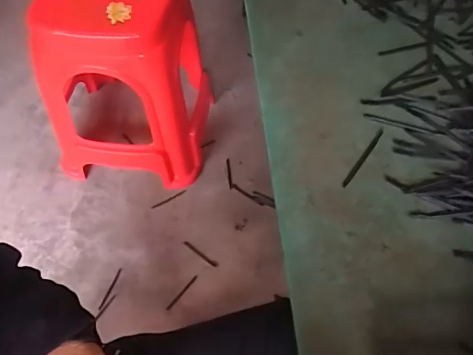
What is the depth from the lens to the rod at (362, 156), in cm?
54.8
